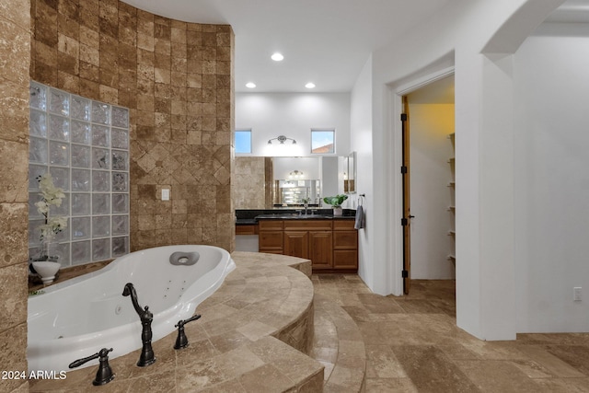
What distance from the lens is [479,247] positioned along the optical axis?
2.05m

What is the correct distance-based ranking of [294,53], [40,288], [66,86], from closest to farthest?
1. [40,288]
2. [66,86]
3. [294,53]

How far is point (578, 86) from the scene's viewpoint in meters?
2.18

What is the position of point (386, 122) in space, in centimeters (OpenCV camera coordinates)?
(102, -82, 303)

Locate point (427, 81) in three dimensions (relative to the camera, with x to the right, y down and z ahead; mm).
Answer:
(1319, -1141, 2688)

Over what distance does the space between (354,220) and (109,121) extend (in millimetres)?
3007

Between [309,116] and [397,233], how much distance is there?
238 cm

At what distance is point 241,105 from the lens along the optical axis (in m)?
4.37

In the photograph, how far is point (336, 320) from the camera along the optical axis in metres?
2.08

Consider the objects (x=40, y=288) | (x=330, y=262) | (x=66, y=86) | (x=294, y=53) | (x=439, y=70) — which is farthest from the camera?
(x=330, y=262)

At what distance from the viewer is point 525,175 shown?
2.17 m

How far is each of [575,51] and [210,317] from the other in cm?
334

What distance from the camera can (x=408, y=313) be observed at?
8.34 feet

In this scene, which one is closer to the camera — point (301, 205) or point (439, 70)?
point (439, 70)

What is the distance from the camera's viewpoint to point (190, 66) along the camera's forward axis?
2.70m

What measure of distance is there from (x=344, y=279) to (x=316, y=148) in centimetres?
209

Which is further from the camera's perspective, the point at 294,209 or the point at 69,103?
the point at 294,209

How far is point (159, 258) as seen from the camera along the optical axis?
2.36 meters

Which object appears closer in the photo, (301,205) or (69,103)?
(69,103)

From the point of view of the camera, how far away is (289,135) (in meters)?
4.41

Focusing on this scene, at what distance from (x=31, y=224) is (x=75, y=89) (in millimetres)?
1055

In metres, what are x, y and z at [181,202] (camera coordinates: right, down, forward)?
(-1.12, 0.05, 2.70)

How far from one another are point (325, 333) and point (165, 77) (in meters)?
2.66
